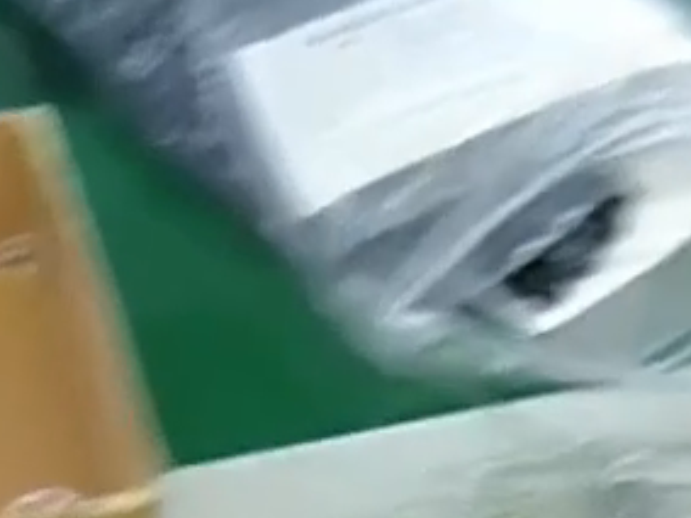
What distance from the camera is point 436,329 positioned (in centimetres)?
38.2

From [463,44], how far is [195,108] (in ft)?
0.286

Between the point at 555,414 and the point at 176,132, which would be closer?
the point at 555,414

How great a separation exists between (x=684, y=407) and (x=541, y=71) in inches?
4.41

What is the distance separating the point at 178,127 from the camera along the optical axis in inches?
18.45

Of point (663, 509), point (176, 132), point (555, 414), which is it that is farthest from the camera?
point (176, 132)

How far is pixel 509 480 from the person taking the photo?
0.368 meters

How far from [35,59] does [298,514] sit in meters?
0.218

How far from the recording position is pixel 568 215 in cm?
39.3

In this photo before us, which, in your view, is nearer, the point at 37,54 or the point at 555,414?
the point at 555,414

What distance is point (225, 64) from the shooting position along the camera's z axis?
1.535 ft

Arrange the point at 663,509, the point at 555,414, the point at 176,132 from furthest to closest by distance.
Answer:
1. the point at 176,132
2. the point at 555,414
3. the point at 663,509

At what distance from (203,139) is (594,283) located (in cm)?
13.1

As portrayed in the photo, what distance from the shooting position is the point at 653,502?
1.192ft

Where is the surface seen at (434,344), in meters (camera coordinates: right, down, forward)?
(0.023, 0.022, 0.382)

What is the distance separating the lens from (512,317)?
44.0cm

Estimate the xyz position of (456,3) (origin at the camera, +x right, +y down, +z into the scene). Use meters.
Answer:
(0.035, -0.082, 0.470)

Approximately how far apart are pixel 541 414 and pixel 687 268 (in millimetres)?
80

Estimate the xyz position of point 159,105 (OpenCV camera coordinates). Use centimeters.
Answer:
(-6.0, -5.0, 47.3)

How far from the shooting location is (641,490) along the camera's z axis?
1.199 ft

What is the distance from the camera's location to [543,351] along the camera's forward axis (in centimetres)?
43.2

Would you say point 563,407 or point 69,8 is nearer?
point 563,407
